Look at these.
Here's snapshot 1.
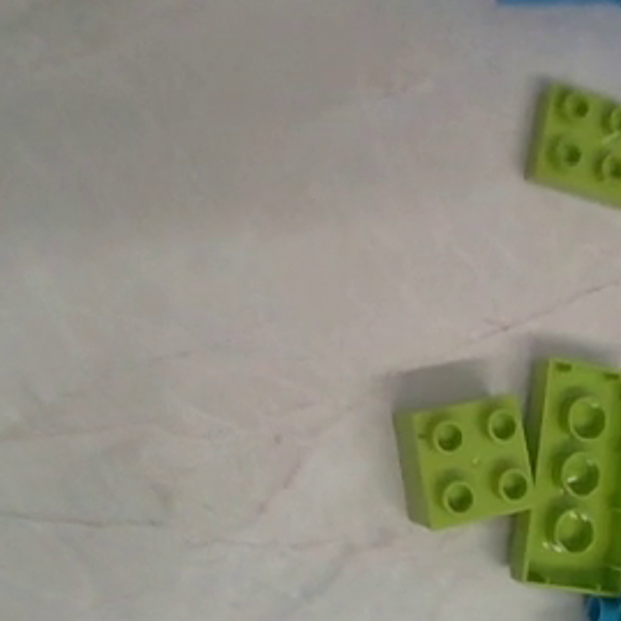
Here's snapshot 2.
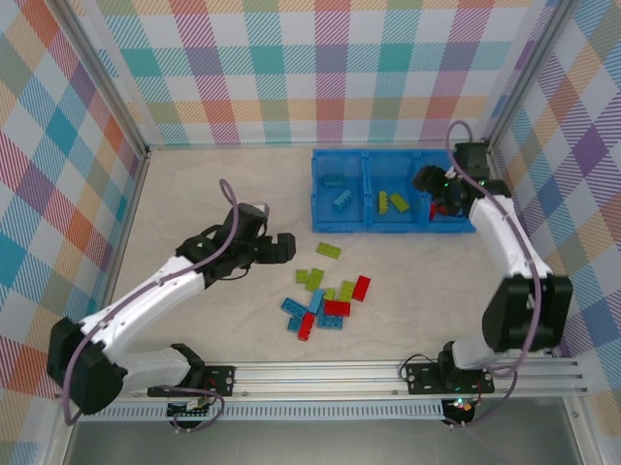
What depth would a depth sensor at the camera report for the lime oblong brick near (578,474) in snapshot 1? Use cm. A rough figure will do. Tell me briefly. Approximately 27 cm.
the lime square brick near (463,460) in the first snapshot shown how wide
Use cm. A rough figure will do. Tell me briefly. About 3 cm.
